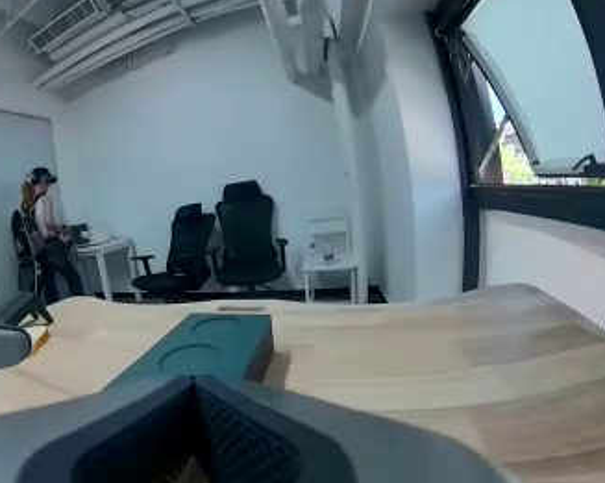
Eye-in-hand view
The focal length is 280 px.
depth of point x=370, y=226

2542 mm

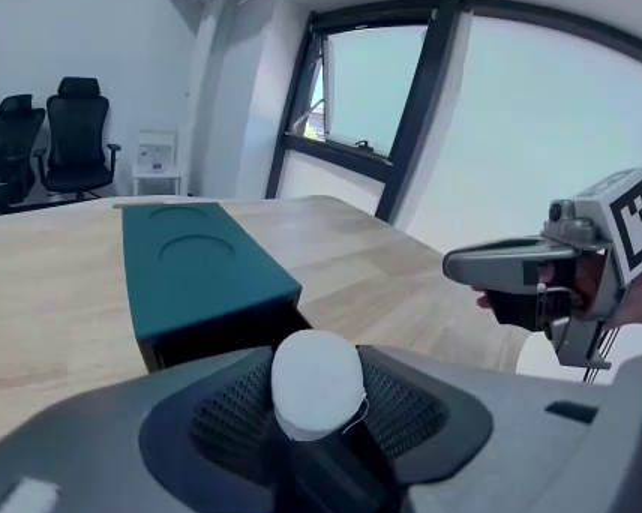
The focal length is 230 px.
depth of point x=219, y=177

1632 mm

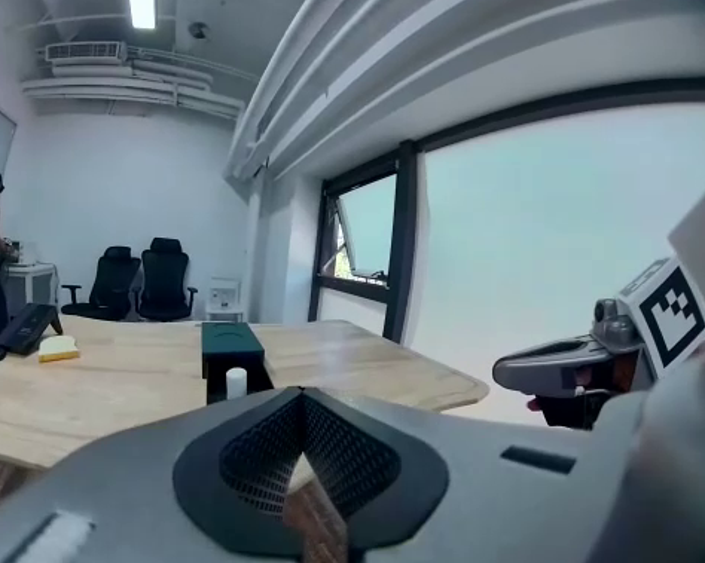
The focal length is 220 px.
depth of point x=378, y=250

1825 mm

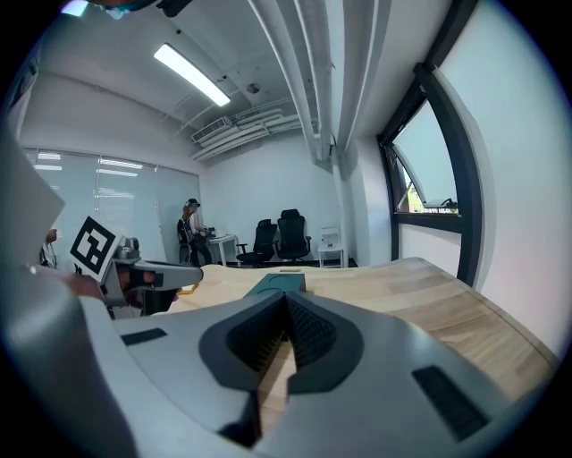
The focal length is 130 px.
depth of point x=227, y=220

3020 mm

